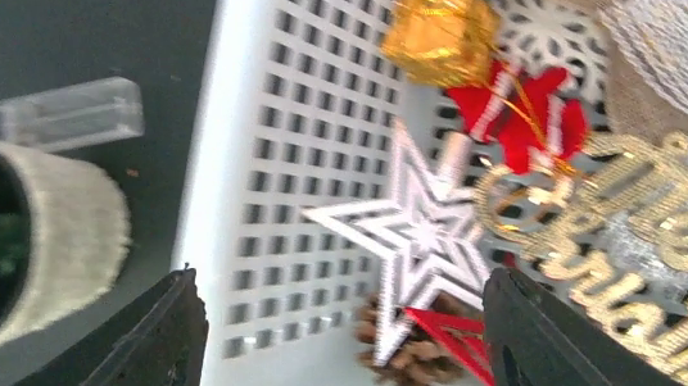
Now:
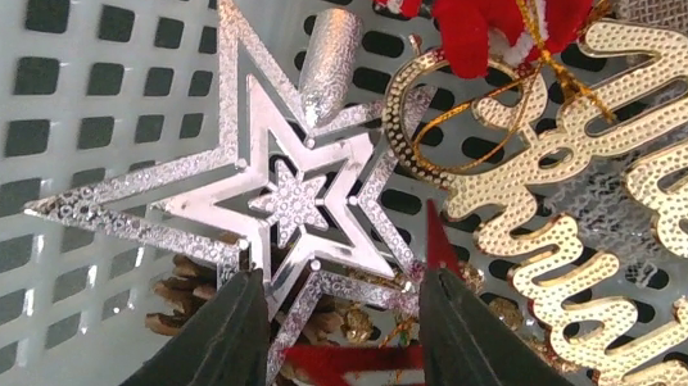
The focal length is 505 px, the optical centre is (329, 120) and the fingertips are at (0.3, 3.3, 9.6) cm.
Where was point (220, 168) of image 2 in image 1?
[388, 208]
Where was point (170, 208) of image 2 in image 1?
[364, 225]
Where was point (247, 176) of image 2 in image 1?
[403, 216]
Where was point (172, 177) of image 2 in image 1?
[366, 209]
